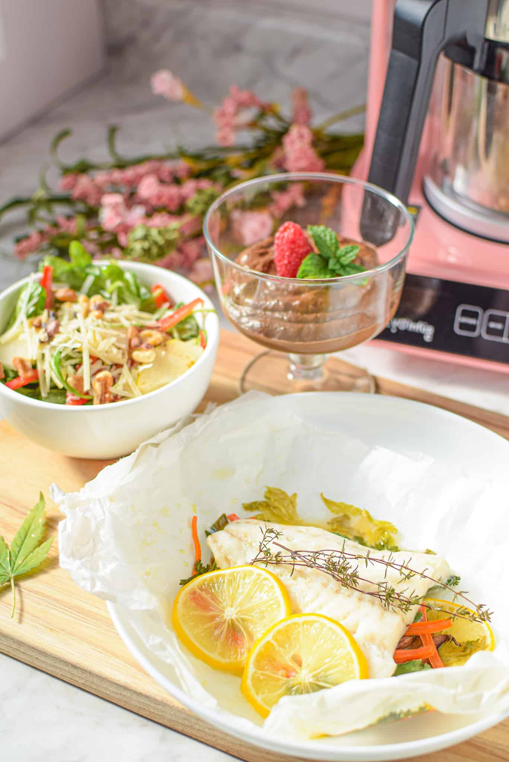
1. Between the fresh raspberry at pixel 290,249 and the thyme sprig at pixel 351,575, how far is it?
approximately 7.2 in
2. From where this photo was taken, how far away is the fresh raspberry?
approximately 24.2 in
3. Say the depth of the thyme sprig.
approximately 21.0 in
4. how far the lemon slice at pixel 300,660 from the mint leaf garnish at pixel 329,256
approximately 8.7 in
5. How far does the white fish fillet lie from the point of view of this shot?
approximately 21.2 in
6. What's the distance from my viewpoint to the mint leaf garnish at pixel 329,256?
approximately 24.1 in
7. depth from camera for the lemon slice at pixel 300,660
approximately 20.0 in
